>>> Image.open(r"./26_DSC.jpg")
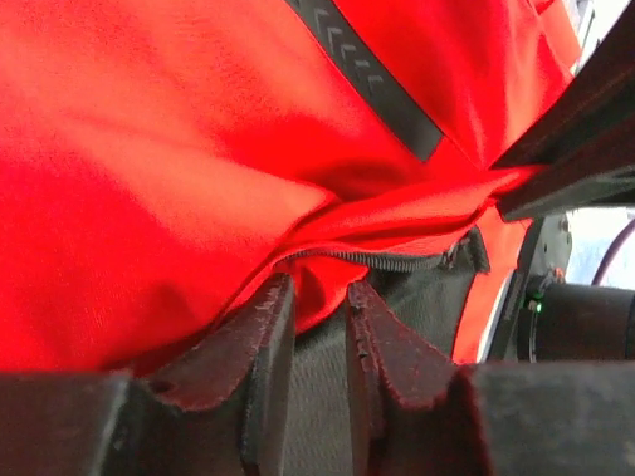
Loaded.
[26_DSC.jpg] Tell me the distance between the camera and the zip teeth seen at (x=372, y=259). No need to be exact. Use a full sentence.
The zip teeth seen at (x=372, y=259) is at a depth of 6 inches.
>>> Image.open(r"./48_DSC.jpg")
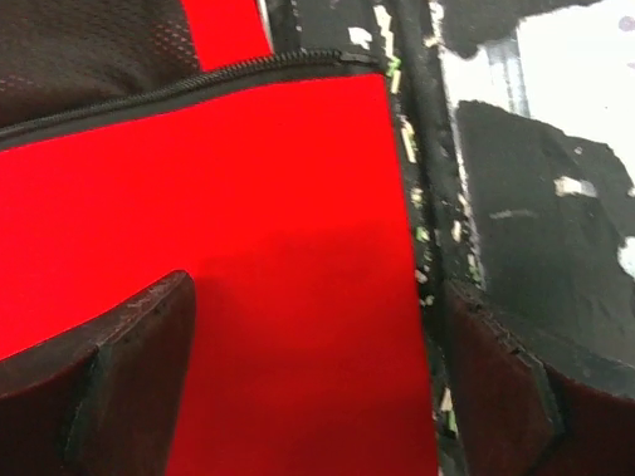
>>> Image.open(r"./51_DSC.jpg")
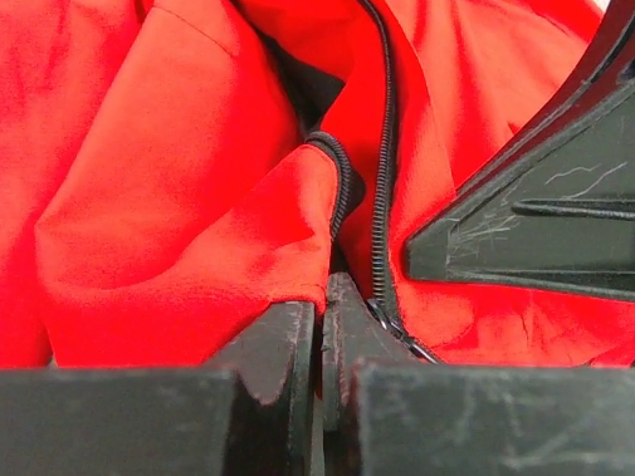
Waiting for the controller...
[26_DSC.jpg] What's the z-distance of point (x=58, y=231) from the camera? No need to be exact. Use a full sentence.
The camera sees point (x=58, y=231) at a depth of 4 inches.
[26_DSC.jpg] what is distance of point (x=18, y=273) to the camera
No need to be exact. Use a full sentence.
Point (x=18, y=273) has a depth from the camera of 4 inches.
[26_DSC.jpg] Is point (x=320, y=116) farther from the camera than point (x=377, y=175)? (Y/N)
N
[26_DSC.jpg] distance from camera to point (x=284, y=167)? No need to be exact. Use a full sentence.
Along the camera's viewing axis, point (x=284, y=167) is 6 inches out.
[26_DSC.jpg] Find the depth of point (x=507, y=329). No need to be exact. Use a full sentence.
Measured from the camera, point (x=507, y=329) is 13 inches away.
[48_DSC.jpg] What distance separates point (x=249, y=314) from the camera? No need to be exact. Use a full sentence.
Point (x=249, y=314) is at a depth of 6 inches.
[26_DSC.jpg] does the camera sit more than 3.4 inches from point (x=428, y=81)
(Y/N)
Y
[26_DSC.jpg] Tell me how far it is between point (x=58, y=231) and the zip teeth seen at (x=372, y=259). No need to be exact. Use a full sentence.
A string stretched from point (x=58, y=231) to the zip teeth seen at (x=372, y=259) would measure 3 inches.
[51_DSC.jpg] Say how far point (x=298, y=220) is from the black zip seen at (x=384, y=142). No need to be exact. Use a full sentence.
Measured point to point, point (x=298, y=220) and the black zip seen at (x=384, y=142) are 2 inches apart.
